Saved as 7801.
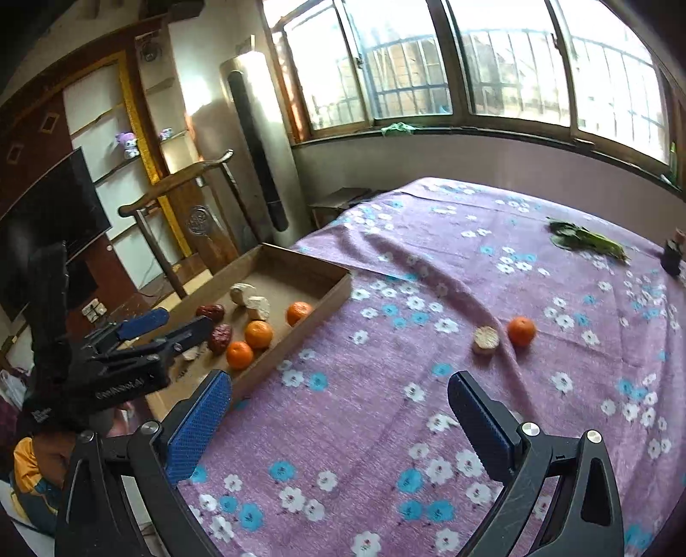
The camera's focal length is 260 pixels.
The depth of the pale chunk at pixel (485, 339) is 24 centimetres.
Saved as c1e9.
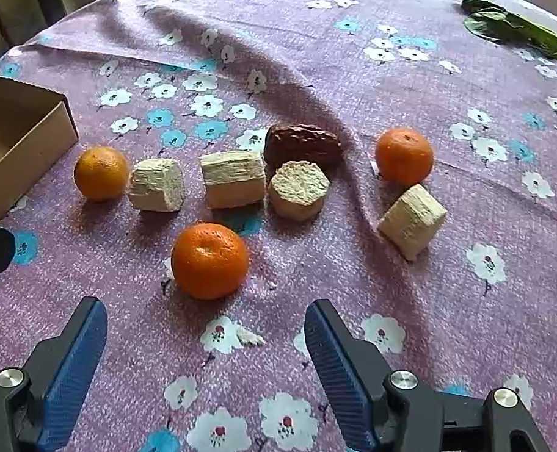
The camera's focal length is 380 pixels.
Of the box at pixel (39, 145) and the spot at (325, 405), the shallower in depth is the spot at (325, 405).
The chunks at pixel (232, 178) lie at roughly 18 centimetres from the camera.
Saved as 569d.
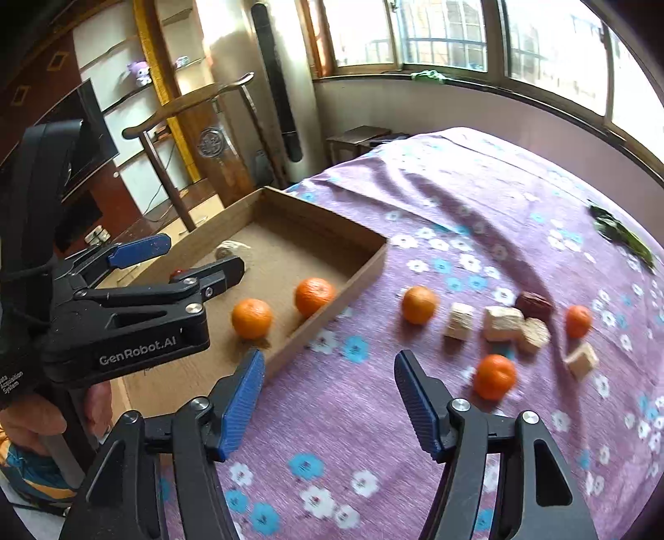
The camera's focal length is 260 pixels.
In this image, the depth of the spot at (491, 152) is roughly 43 centimetres.
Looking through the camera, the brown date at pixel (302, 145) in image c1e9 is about 20 centimetres away.
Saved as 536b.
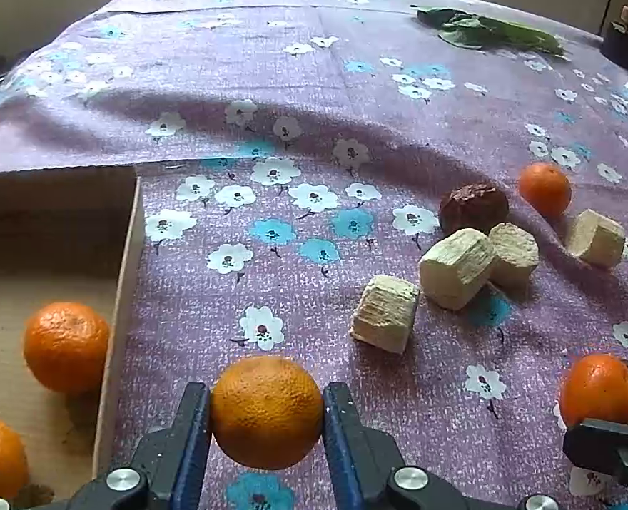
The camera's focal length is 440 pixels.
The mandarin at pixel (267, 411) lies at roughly 11 centimetres from the camera.
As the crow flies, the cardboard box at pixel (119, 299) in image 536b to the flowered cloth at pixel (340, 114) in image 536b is 17 centimetres.
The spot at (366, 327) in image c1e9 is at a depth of 16 centimetres.
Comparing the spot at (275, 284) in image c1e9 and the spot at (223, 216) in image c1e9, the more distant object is the spot at (223, 216) in image c1e9.
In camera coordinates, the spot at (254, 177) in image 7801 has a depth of 180 centimetres.
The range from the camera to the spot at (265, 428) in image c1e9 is 14 centimetres.
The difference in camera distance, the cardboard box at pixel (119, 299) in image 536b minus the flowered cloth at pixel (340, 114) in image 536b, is -11 centimetres.
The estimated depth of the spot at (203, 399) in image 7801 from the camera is 8 centimetres.
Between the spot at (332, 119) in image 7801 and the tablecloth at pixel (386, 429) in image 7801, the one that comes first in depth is the tablecloth at pixel (386, 429) in image 7801.
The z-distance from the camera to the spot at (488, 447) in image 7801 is 7 centimetres.
